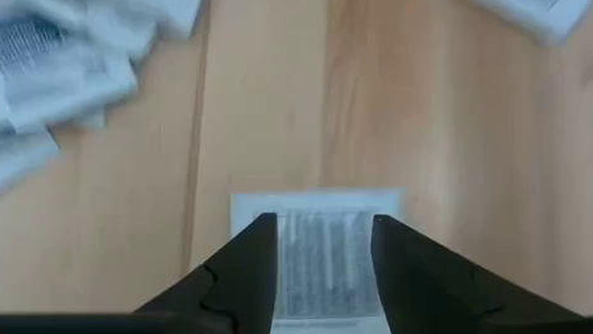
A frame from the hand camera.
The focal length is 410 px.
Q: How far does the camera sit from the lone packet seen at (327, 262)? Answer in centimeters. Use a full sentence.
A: Relative to the camera, the lone packet seen at (327, 262) sits at a depth of 13.5 centimeters.
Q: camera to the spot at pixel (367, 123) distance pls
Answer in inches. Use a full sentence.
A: The spot at pixel (367, 123) appears at a camera distance of 5.6 inches.
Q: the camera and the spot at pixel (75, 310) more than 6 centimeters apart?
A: yes
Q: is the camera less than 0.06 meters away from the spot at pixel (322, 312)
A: no
